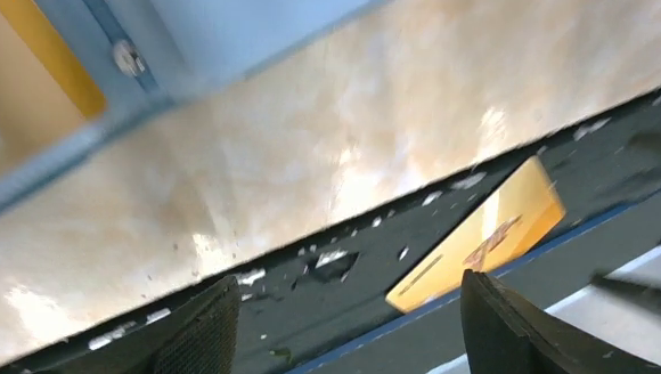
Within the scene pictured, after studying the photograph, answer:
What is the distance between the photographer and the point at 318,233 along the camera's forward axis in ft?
0.580

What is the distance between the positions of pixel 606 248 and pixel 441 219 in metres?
0.129

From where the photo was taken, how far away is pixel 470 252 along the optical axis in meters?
0.217

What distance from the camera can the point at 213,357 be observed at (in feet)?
0.390

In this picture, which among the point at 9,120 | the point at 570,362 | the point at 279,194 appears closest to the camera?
the point at 570,362

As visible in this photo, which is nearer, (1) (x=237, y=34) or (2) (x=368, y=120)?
(1) (x=237, y=34)

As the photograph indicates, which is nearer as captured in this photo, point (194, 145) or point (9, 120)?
point (9, 120)

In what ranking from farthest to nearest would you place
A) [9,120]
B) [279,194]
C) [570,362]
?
[279,194] > [9,120] > [570,362]

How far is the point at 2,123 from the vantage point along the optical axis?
10.5cm

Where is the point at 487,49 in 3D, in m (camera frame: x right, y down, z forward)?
(0.052, -0.045, 0.164)

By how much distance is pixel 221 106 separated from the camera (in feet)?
0.449

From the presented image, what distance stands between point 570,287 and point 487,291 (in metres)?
0.169

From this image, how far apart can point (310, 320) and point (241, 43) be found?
0.397ft

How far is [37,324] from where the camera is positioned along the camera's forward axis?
0.149m

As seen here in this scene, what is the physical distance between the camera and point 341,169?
16.5cm

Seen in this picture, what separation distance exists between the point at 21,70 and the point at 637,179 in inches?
10.31

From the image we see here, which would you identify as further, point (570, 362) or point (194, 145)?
point (194, 145)

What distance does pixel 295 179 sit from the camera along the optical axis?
0.160 meters

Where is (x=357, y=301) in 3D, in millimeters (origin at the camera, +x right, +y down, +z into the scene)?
(11, 48, 204)

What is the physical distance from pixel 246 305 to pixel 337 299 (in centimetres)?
3.8

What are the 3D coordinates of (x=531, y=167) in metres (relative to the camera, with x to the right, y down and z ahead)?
(0.085, -0.008, 0.204)

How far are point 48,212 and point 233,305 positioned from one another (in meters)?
0.054

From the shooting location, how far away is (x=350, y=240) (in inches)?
7.20
